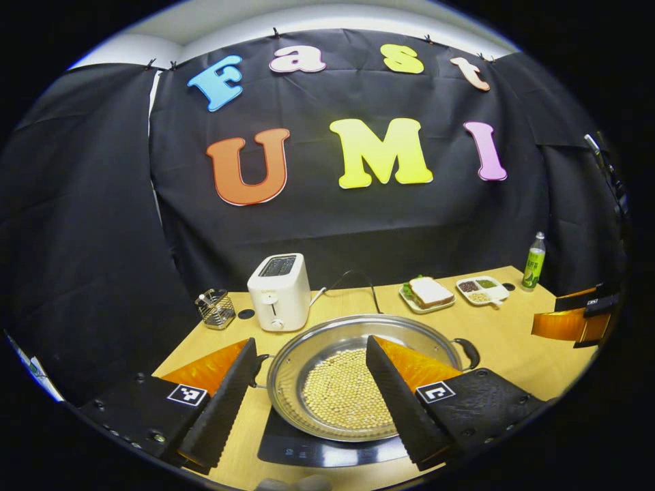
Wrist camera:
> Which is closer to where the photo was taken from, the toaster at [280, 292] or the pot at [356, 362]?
The pot
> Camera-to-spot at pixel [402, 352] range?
Roughly 11.6 cm
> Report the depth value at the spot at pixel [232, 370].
Roughly 9.3 cm
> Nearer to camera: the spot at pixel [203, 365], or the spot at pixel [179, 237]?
The spot at pixel [203, 365]
